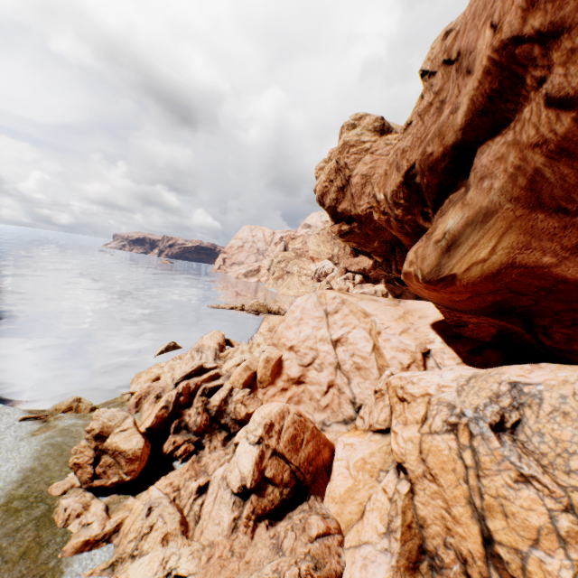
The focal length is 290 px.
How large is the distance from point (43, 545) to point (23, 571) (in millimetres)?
843

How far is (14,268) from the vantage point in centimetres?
7056

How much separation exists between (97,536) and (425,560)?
11.8 m

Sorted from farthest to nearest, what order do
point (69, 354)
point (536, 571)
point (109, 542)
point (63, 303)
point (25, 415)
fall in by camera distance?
point (63, 303) → point (69, 354) → point (25, 415) → point (109, 542) → point (536, 571)

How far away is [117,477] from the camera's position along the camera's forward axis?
512 inches

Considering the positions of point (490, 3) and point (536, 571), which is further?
point (490, 3)

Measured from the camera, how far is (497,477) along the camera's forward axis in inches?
295

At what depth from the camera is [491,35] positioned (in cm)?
697

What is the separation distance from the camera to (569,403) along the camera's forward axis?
7090mm

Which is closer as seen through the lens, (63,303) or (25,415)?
(25,415)

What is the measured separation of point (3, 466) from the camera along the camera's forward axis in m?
13.4

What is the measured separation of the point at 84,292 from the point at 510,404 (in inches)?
2645

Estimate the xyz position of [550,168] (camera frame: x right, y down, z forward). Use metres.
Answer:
(6.09, -2.81, 6.73)

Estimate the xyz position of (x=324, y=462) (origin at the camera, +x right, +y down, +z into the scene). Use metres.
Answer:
(1.53, 7.44, 12.38)

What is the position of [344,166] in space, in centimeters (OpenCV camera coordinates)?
(849, -1871, 4419)

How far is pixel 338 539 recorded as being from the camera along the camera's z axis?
10.2 metres

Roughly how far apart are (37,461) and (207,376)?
340 inches

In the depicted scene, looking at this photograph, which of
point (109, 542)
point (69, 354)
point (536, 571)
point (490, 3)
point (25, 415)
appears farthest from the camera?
point (69, 354)

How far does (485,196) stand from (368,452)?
10.4 meters

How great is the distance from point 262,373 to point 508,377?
1208 centimetres

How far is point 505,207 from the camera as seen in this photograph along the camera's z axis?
25.4ft

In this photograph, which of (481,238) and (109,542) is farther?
(109,542)

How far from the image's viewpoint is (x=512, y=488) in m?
7.21
